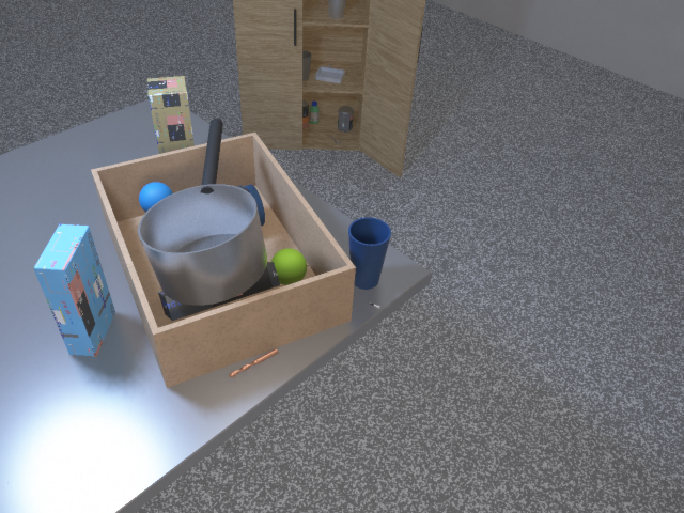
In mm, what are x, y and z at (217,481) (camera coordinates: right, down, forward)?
(-353, 637, 1757)

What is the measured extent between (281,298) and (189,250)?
0.631 ft

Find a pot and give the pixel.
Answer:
(204,229)

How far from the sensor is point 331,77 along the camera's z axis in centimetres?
285.6

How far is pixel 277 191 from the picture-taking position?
112.4cm

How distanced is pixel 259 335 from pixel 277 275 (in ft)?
0.341

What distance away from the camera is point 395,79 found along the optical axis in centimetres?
258.6

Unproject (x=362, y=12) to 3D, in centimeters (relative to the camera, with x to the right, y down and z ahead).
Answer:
(8.9, -104.8, 266.3)

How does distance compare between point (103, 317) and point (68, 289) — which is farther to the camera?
point (103, 317)

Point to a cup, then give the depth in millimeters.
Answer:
(368, 253), 982 millimeters

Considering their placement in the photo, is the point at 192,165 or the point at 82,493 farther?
the point at 192,165

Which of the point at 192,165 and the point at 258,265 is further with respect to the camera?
the point at 192,165

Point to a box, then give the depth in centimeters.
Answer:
[76,289], 83.8 centimeters

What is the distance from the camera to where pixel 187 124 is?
1.139 metres

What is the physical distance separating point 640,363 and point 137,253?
69.87 inches

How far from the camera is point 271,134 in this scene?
2911 mm

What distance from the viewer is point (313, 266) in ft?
3.484

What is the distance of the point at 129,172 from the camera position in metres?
1.089

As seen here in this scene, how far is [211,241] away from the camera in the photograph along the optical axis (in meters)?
0.989

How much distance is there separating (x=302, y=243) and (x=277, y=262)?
8.4 centimetres
